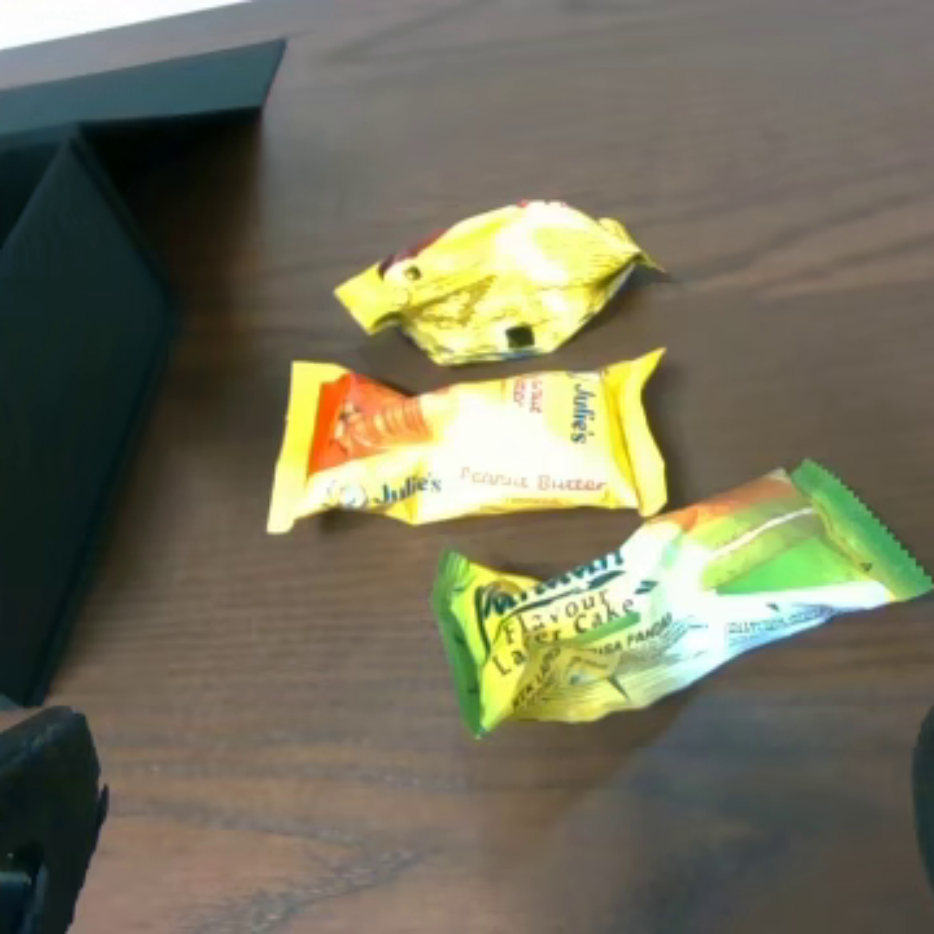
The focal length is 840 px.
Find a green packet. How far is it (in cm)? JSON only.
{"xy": [745, 566], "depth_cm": 20.9}
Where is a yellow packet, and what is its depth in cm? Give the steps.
Position in the image: (520, 442)
Opposite edges: (283, 446), (649, 433)
Apparent size = √((649 − 283)² + (446 − 433)²) = 366 px
Physical size ≈ 11.4 cm
Depth = focal length × physical size / apparent size = 840 × 11.4 / 366 = 26.2 cm
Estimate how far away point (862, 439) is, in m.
0.25
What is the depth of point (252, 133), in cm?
43.0
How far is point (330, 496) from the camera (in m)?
0.25
